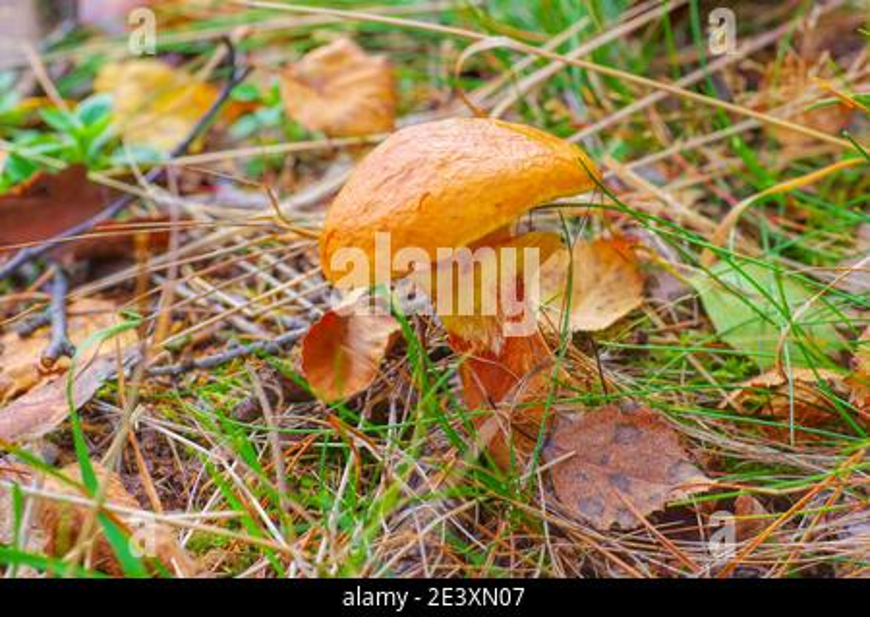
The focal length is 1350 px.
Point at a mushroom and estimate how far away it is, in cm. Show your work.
Location: (461, 215)
Opposite edges: (430, 122), (511, 459)
Size in the image = √((511 − 430)² + (459 − 122)²) = 347 px
Real size ≈ 7.7 cm
Distance from the camera = focal length × real size / size in the image = 1350 × 7.7 / 347 = 30.0 cm
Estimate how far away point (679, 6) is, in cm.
51.1
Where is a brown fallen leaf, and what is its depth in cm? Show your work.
Location: (99, 548)
Opposite edges: (41, 498), (198, 567)
Size in the image = √((198 − 41)² + (567 − 498)²) = 171 px
Real size ≈ 3.9 cm
Distance from the camera = focal length × real size / size in the image = 1350 × 3.9 / 171 = 30.8 cm
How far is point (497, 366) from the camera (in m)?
0.34
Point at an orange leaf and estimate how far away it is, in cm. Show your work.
Location: (619, 467)
Opposite edges: (546, 459), (708, 480)
Size in the image = √((708 − 546)² + (480 − 459)²) = 163 px
Real size ≈ 4.0 cm
Distance from the camera = focal length × real size / size in the image = 1350 × 4.0 / 163 = 33.1 cm
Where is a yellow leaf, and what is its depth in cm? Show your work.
Location: (153, 101)
Opposite edges: (95, 82), (202, 115)
Size in the image = √((202 − 95)² + (115 − 82)²) = 112 px
Real size ≈ 4.6 cm
Distance from the camera = focal length × real size / size in the image = 1350 × 4.6 / 112 = 55.4 cm
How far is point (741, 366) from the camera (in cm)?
37.8
